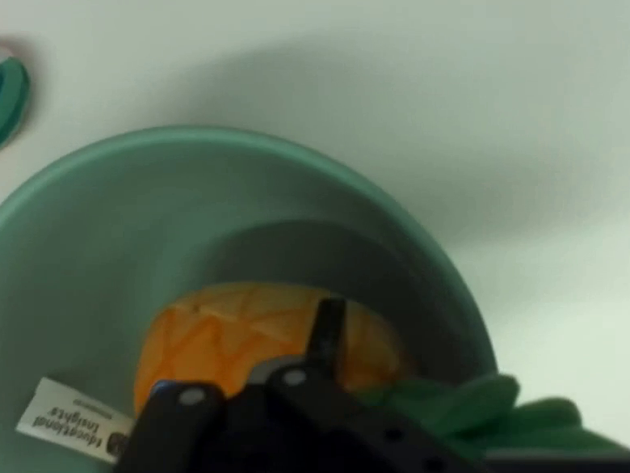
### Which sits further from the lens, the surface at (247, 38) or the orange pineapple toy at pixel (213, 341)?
the surface at (247, 38)

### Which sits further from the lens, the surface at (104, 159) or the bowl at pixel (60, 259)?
the bowl at pixel (60, 259)

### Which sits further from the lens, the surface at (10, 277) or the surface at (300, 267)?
the surface at (300, 267)

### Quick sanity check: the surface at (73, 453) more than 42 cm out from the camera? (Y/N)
N.

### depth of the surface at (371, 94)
The camera is 23.3 cm from the surface at (371, 94).

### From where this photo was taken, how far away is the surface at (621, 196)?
The camera is 22.1 cm from the surface at (621, 196).

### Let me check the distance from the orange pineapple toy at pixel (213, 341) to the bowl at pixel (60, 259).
Best guess: 6.6 cm.

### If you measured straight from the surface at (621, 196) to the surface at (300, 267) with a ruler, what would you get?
Looks like 13.2 cm.

